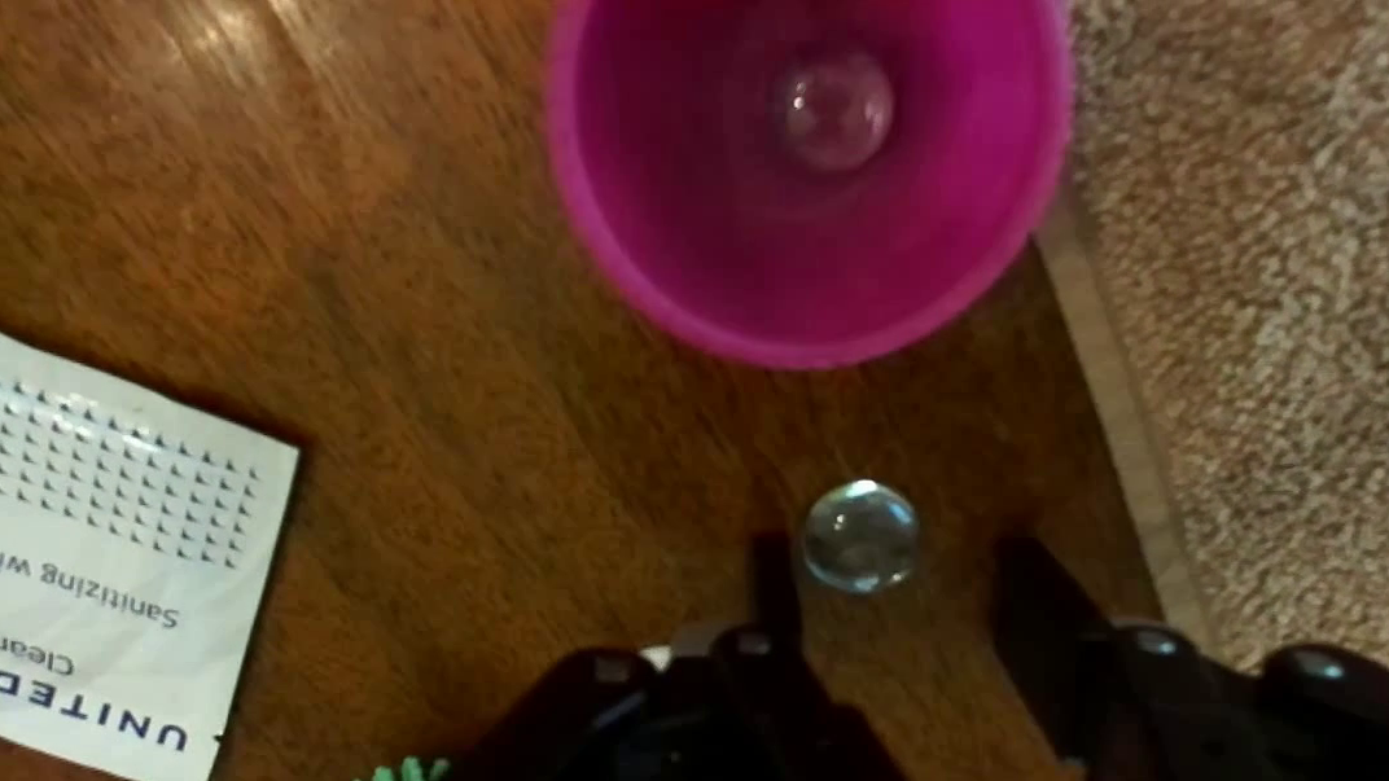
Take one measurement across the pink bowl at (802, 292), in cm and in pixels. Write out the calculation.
Real size ≈ 5.7 cm
Opposite edges: (559, 184), (1055, 184)
Apparent size = 1055 - 559 = 496 px
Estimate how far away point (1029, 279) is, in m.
0.147
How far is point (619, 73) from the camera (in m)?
0.112
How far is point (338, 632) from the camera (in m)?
0.174
